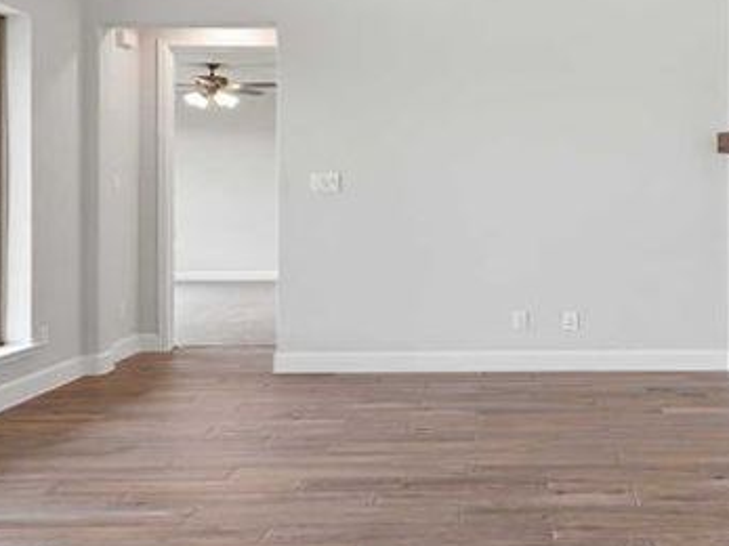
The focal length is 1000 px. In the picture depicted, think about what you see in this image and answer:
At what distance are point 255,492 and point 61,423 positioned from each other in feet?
5.77

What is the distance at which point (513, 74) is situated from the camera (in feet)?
20.9

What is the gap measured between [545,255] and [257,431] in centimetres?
232

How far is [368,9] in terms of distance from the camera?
6482mm

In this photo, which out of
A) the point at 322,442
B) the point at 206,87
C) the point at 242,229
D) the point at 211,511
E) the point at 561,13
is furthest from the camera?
the point at 242,229

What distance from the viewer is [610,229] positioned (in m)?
6.34

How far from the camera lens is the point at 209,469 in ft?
14.6

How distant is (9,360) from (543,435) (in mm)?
3026

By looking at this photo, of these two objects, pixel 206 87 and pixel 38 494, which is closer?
pixel 38 494

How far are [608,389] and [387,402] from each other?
130 centimetres

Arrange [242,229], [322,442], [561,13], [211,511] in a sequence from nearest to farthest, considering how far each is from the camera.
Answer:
[211,511], [322,442], [561,13], [242,229]

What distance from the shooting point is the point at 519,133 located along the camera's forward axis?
6388 millimetres

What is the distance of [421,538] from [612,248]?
11.1 ft

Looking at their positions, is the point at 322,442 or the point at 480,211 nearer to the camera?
the point at 322,442

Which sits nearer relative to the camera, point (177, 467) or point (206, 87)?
point (177, 467)

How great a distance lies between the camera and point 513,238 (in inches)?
254

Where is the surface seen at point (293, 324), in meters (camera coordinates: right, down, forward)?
(-0.42, 0.32, 6.67)

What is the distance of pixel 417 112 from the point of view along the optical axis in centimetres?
648

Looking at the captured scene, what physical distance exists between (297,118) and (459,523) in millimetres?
3649

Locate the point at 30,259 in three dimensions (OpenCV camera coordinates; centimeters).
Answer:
(-188, -10, 616)

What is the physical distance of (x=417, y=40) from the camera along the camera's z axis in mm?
6455

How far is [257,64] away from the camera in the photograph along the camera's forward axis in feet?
37.6

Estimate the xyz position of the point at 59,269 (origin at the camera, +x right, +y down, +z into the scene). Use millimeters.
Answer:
(-1823, -43, 6539)
